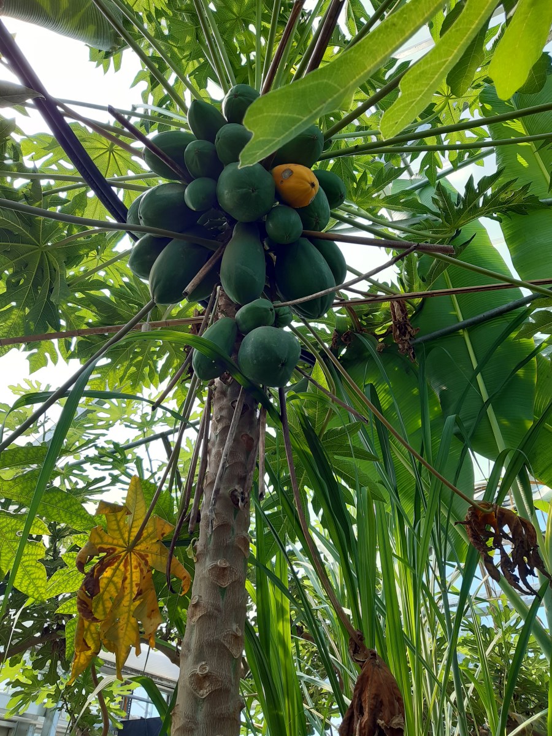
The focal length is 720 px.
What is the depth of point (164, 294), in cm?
158.9
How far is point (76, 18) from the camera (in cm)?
199.2
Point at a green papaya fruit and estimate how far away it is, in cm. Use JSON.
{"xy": [304, 277], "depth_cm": 157.1}
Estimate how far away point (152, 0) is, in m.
2.79
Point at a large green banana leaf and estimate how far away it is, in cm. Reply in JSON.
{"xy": [476, 350], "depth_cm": 289.2}
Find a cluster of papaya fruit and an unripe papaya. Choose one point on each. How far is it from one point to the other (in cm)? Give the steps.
Cluster of papaya fruit: pixel (251, 238), depth ≈ 157.1 cm
Unripe papaya: pixel (243, 265), depth ≈ 149.9 cm
Difference across the image ≈ 6.9 cm
Depth difference = 157.1 - 149.9 = 7.2 cm
Straight-line distance = √(difference across the image² + depth difference²) = √(6.9² + 7.2²) = 10.0 cm
